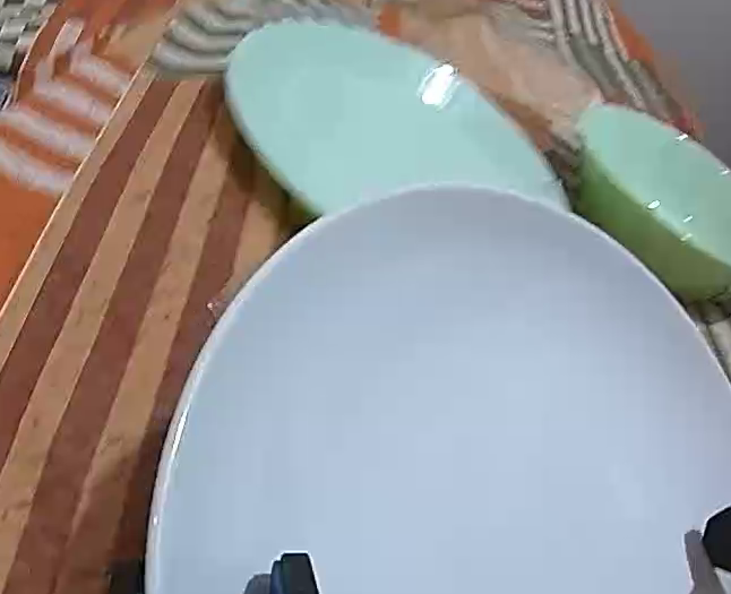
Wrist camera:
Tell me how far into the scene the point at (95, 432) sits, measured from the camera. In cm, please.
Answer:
18.0 cm
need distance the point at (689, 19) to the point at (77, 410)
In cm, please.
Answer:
199.7 cm
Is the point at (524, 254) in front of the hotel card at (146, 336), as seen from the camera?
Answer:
I don't see a hotel card.
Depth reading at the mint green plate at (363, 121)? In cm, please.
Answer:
33.6 cm
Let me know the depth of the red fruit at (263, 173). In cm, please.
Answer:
No red fruit in view, so I can't say.
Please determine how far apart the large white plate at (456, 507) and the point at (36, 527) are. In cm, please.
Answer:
10.4 cm
